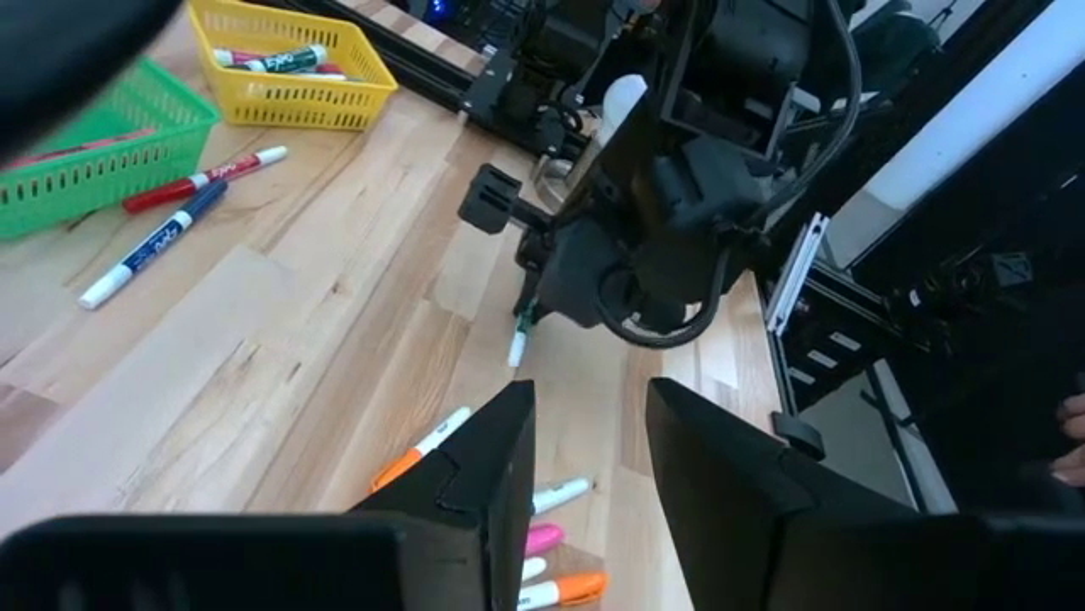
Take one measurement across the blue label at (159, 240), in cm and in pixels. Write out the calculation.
Physical size ≈ 4.3 cm
Edge pixels: (130, 267), (179, 223)
Size in pixels = √((179 - 130)² + (267 - 223)²) = 66 px
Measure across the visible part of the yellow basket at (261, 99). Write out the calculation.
Physical size ≈ 15.2 cm
Edge pixels: (203, 61), (387, 70)
Size in pixels = √((387 - 203)² + (70 - 61)²) = 184 px
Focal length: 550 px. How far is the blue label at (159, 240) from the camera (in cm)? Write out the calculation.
Distance from the camera = focal length · physical size / size in pixels = 550 · 4.3 / 66 = 35.8 cm
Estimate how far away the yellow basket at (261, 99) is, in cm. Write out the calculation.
Distance from the camera = focal length · physical size / size in pixels = 550 · 15.2 / 184 = 45.4 cm
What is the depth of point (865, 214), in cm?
341.8
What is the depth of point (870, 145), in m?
0.58
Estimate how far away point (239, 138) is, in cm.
45.3
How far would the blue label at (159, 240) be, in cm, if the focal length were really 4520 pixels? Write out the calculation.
Distance from the camera = focal length · physical size / size in pixels = 4520 · 4.3 / 66 = 294.5 cm
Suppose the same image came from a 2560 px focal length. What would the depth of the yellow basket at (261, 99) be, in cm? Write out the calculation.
Distance from the camera = focal length · physical size / size in pixels = 2560 · 15.2 / 184 = 211.5 cm
